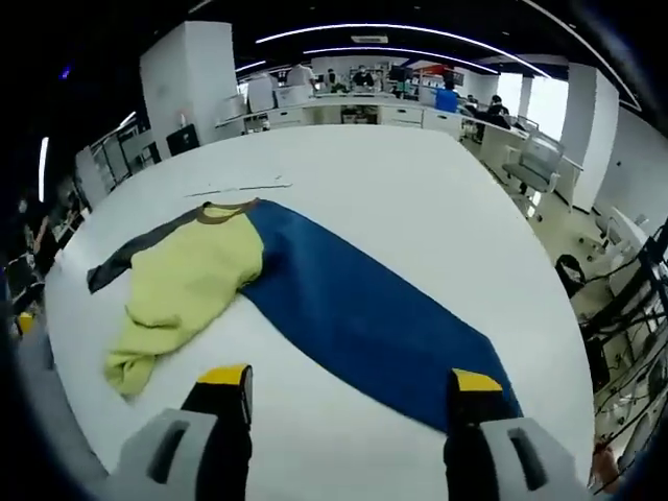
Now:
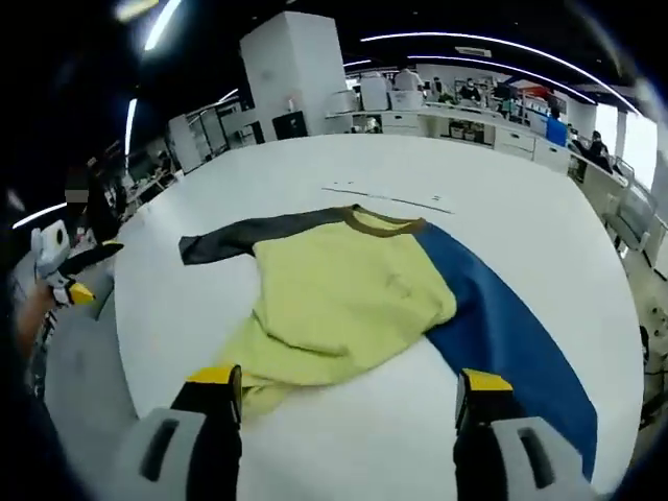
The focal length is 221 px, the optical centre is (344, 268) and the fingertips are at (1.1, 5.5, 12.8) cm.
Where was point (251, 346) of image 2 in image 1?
[122, 333]
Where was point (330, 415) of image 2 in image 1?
[179, 374]
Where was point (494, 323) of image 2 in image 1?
[303, 266]
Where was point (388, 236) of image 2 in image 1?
[225, 220]
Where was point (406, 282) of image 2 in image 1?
[229, 253]
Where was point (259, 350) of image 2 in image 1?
[130, 335]
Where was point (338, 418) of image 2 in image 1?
[184, 375]
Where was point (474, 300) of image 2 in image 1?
[281, 251]
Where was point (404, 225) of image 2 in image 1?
[240, 208]
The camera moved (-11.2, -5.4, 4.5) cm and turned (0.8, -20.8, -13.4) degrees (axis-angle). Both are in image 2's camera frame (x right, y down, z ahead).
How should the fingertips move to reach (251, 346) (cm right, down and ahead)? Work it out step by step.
In image 1: (122, 333)
Lens distortion: too large to triangulate
Depth by eye ≈ 20.6 cm
Right of the camera ≈ -9.7 cm
Down from the camera ≈ 8.2 cm
From the fingertips = (right, down, depth) − fingertips = (-9.7, 8.2, 20.6) − (1.1, 5.5, 12.8) = (-10.8, 2.7, 7.8) cm
Would the fingertips close on that exact spot? no
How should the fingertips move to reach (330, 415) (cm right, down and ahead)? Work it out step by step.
In image 1: (179, 374)
Lens distortion: too large to triangulate
Depth by eye ≈ 16.3 cm
Right of the camera ≈ -1.2 cm
Down from the camera ≈ 13.0 cm
From the fingertips = (right, down, depth) − fingertips = (-1.2, 13.0, 16.3) − (1.1, 5.5, 12.8) = (-2.3, 7.5, 3.5) cm
Would the fingertips close on that exact spot? no
